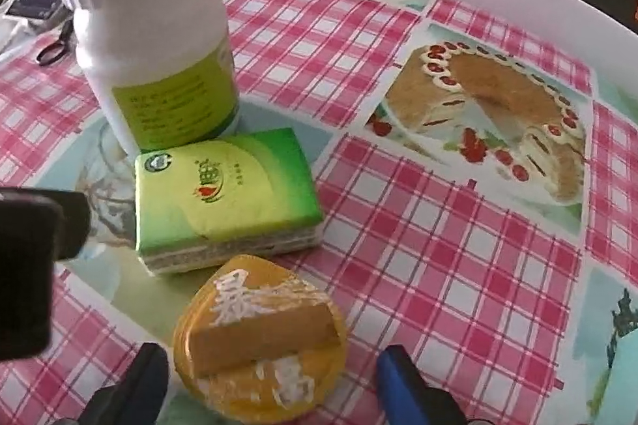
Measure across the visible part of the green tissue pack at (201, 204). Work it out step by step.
True span: about 6.2 cm
Endpoints: (135, 217), (313, 183)
Span in pixels = sqrt((313 - 135)^2 + (217 - 183)^2) = 181 px
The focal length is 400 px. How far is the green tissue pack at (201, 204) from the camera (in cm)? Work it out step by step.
Distance from the camera = focal length * true span / span in pixels = 400 * 6.2 / 181 = 13.7 cm
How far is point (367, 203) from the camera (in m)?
0.156
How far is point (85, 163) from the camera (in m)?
0.177
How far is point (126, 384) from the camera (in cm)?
9.0
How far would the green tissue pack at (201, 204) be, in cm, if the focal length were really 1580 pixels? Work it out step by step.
Distance from the camera = focal length * true span / span in pixels = 1580 * 6.2 / 181 = 54.1 cm
